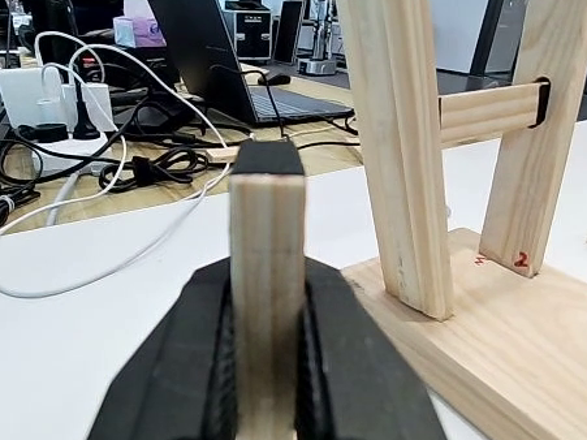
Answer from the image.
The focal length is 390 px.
camera range to the surface at (111, 340) - 23 cm
more distant of the surface at (344, 21) / the surface at (199, 206) - the surface at (199, 206)
direct distance the surface at (199, 206)–the surface at (522, 142) - 28 cm
farther target (the surface at (241, 271), the surface at (549, 330)) - the surface at (549, 330)
the surface at (513, 330) distance from the surface at (241, 271) - 21 cm
the surface at (522, 142) camera distance - 26 cm
sensor-to-surface at (513, 330) distance - 22 cm
